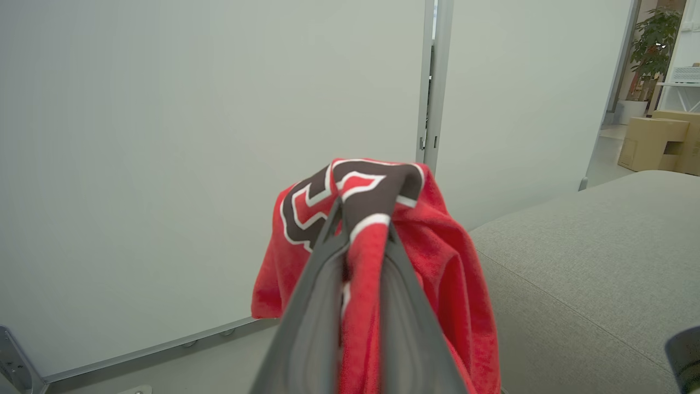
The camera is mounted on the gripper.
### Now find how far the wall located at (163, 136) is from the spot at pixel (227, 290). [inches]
~15.0 inches

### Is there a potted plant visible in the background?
Yes, there is.

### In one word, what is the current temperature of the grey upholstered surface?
Unknown

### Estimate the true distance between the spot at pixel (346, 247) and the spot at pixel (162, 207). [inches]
~23.0 inches

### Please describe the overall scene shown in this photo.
A gripper holds a piece of red fabric with black and white markings in front of pale, metal-framed panels. A light grey upholstered surface extends along the right side. Farther back on the right, there are brown boxes and some greenery.

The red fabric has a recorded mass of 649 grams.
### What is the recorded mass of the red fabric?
649 grams

